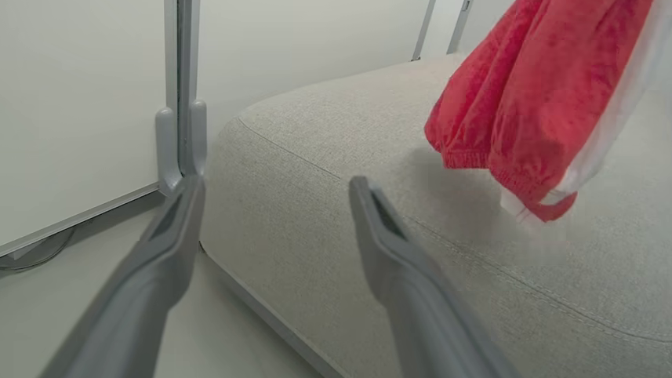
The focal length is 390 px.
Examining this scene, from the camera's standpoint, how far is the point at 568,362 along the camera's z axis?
0.312 metres

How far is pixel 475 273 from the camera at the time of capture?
34.5 centimetres

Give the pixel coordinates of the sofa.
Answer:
(416, 234)

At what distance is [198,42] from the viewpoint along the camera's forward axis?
68.5 cm

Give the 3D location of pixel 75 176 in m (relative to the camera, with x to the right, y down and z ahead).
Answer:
(-0.439, -0.019, 0.598)

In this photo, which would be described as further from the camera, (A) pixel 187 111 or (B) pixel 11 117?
(A) pixel 187 111

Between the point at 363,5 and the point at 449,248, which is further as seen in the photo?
the point at 363,5

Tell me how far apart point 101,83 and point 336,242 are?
0.465 metres

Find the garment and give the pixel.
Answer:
(561, 62)

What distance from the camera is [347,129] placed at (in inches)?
18.37

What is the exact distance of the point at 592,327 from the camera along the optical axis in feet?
1.026

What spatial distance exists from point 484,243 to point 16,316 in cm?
66.2

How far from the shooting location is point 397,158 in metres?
0.425

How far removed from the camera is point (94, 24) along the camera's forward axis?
51.3 centimetres

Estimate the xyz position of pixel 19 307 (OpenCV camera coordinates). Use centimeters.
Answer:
(-49.6, 18.9, 55.2)

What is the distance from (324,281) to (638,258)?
285 mm

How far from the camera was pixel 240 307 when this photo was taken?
2.134ft

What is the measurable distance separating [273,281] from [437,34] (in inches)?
50.21

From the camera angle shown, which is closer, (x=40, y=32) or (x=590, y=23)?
(x=590, y=23)
